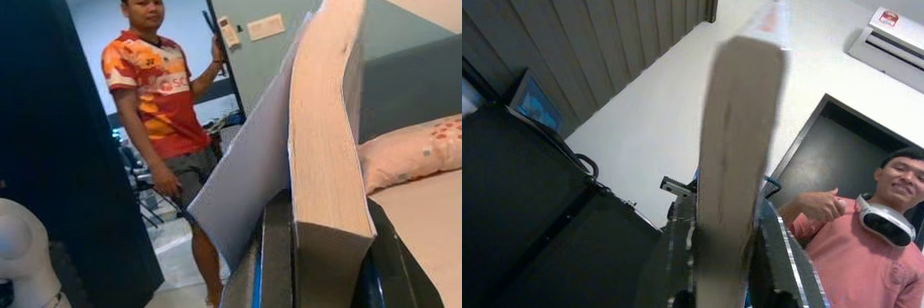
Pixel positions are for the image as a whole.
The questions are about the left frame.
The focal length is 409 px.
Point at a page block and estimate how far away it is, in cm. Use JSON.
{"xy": [325, 137], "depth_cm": 8.6}
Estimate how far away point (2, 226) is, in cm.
34.0
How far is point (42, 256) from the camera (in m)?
0.373
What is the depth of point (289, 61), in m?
0.108
